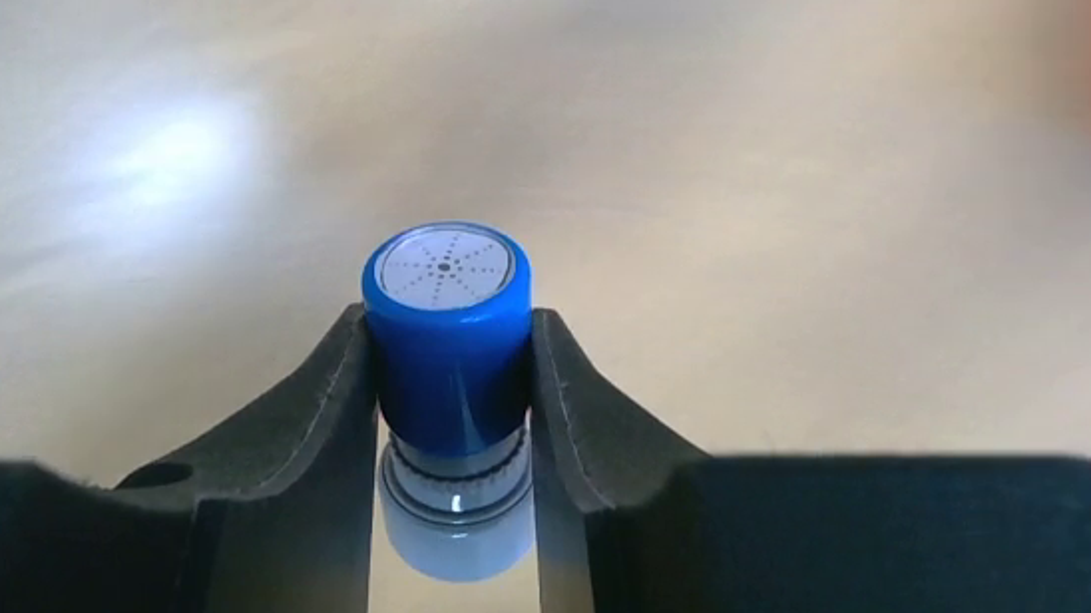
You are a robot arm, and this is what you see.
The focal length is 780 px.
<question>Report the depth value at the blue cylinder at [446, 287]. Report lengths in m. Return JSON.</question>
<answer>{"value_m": 0.122}</answer>
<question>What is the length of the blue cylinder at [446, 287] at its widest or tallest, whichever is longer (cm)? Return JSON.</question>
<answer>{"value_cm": 3.9}</answer>
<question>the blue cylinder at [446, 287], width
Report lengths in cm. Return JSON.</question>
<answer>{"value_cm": 2.4}</answer>
